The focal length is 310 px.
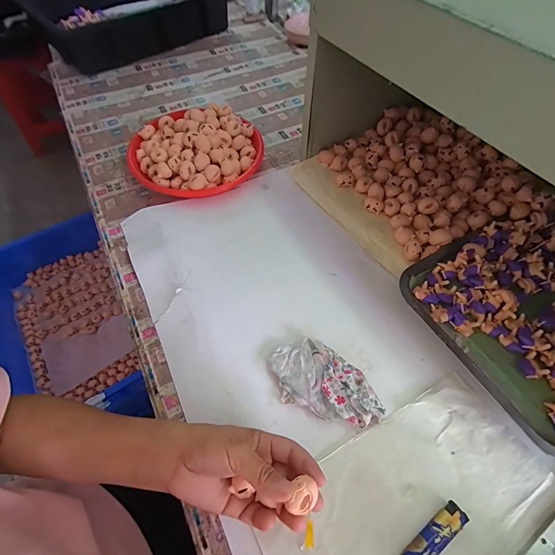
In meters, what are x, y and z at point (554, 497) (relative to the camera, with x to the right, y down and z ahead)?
(0.280, 0.222, 0.316)

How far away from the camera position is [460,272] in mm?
427

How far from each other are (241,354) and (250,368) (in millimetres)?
20

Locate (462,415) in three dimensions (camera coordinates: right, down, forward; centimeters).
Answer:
(21.1, 15.7, 35.6)

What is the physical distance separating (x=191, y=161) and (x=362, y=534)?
541 mm

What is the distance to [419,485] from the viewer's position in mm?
319

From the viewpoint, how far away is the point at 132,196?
54.5 centimetres

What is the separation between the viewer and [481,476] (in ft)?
1.069

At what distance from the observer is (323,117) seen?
1.695 ft

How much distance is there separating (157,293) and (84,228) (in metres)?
0.812

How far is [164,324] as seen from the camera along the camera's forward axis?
0.414 m

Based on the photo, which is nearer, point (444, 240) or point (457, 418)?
point (457, 418)

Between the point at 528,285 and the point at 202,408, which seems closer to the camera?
the point at 202,408

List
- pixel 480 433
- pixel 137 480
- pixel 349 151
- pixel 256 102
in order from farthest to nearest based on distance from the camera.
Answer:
pixel 256 102
pixel 349 151
pixel 480 433
pixel 137 480

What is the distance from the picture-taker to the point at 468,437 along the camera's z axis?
344 millimetres

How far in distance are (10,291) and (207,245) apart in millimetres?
992

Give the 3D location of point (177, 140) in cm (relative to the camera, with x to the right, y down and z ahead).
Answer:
(-17.0, -23.3, 53.4)

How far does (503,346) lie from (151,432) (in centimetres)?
41.3

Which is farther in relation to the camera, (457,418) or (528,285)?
(528,285)

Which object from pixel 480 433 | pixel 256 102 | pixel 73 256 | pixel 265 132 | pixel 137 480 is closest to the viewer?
pixel 137 480

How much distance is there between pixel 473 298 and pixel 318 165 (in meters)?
0.333

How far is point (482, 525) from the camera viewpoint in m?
0.303

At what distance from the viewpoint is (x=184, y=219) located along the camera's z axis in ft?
1.636
